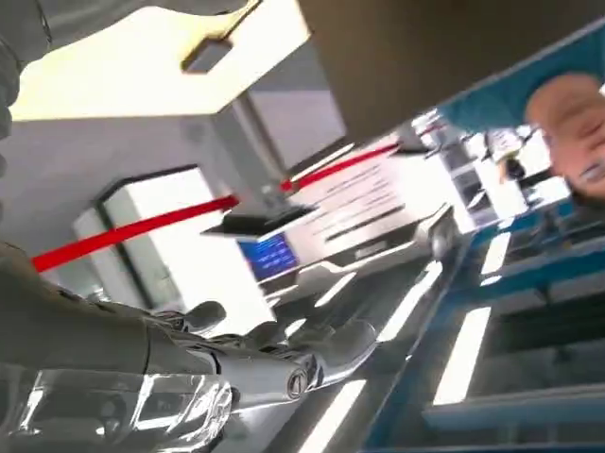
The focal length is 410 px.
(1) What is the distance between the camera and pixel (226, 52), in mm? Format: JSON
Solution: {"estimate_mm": 594}
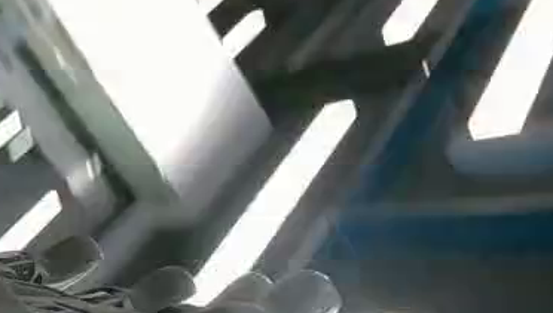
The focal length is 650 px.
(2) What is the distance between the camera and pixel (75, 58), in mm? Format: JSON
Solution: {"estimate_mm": 3228}
